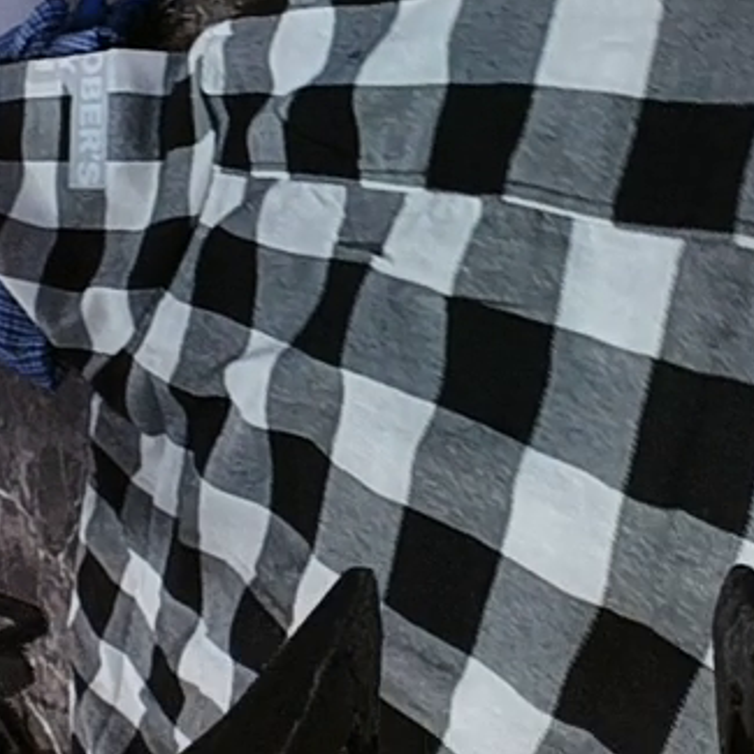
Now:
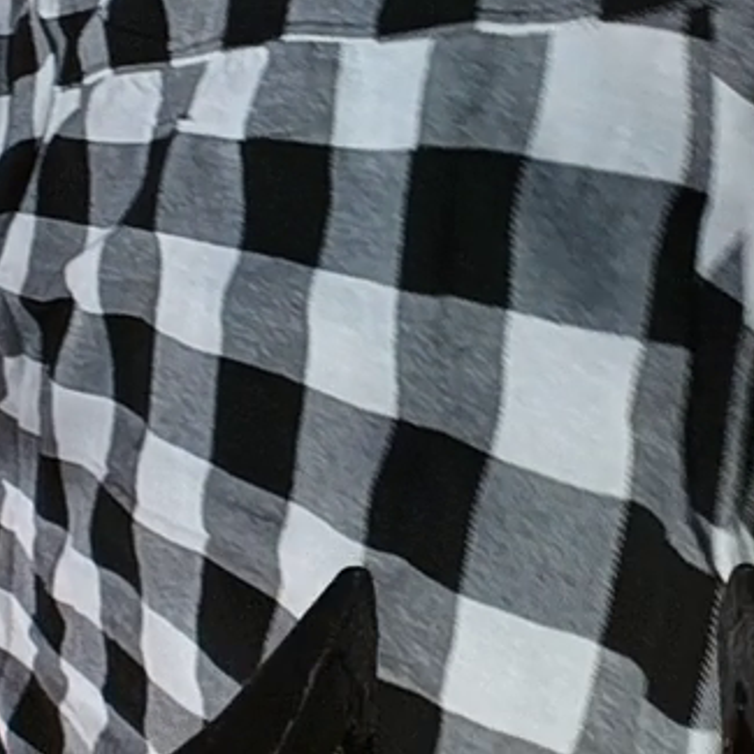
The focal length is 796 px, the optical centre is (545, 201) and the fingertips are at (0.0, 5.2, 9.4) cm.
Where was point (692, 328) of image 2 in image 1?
out of view
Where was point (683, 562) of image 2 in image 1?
out of view
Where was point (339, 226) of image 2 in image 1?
[557, 409]
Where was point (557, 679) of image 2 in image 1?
out of view
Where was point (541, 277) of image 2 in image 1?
out of view
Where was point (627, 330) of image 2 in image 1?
out of view
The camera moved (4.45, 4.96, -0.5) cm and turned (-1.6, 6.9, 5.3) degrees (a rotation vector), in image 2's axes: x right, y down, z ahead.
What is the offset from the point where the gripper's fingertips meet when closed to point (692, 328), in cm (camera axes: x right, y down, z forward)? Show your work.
In image 1: out of view, so can't triangulate
Estimated depth ≈ 16.7 cm
Right of the camera = (x - centre x) · depth / focal length = (692 - 545) · 16.7 / 796 = 3.1 cm
Down from the camera = (y - centre y) · depth / focal length = (328 - 201) · 16.7 / 796 = 2.7 cm
From the fingertips = (right, down, depth) - fingertips = (3.1, 2.7, 16.7) - (0.0, 5.2, 9.4) = (3.1, -2.5, 7.3) cm
Between the fingers? no
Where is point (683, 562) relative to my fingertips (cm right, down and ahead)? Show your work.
In image 1: out of view, so can't triangulate
Estimated depth ≈ 15.6 cm
Right of the camera ≈ 2.9 cm
Down from the camera ≈ 7.7 cm
From the fingertips = (right, down, depth) - fingertips = (2.9, 7.7, 15.6) - (0.0, 5.2, 9.4) = (2.9, 2.5, 6.2) cm
Between the fingers? no
